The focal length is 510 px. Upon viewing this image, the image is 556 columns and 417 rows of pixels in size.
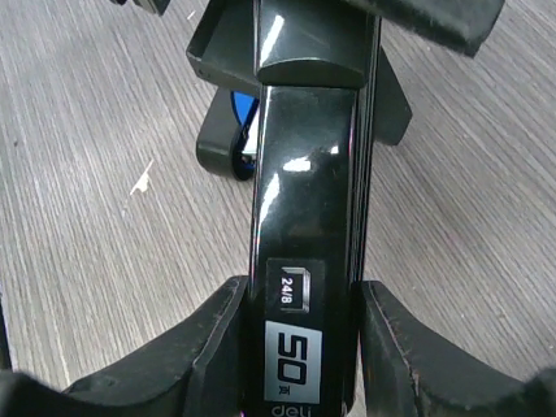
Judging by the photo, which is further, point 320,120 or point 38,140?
point 38,140

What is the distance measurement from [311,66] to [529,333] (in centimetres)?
14.7

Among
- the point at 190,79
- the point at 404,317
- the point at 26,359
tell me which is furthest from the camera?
the point at 190,79

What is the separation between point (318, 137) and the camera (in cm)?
12.2

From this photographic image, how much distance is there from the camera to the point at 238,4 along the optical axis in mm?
168

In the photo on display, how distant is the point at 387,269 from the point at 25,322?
0.194 m

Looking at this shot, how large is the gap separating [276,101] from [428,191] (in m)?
0.134

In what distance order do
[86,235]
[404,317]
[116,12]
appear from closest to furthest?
[404,317] < [86,235] < [116,12]

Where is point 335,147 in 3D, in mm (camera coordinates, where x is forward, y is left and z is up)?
(121, -14, 14)

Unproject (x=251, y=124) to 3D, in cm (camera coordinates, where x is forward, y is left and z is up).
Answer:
(25.9, 1.3, 4.2)

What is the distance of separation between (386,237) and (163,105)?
0.162 m

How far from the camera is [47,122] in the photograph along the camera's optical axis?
340 mm

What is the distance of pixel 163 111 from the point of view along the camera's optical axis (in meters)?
0.312

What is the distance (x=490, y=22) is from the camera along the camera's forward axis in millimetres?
88

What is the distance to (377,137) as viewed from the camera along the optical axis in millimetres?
163

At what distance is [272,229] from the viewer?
12.2 centimetres

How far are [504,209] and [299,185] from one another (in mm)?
138

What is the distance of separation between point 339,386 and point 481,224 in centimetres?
13.4

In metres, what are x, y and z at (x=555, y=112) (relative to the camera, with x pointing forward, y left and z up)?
(0.233, -0.131, 0.045)

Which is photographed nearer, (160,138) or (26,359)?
(26,359)

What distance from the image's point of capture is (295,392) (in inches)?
4.65

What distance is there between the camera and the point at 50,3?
395 mm

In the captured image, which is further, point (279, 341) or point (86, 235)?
point (86, 235)
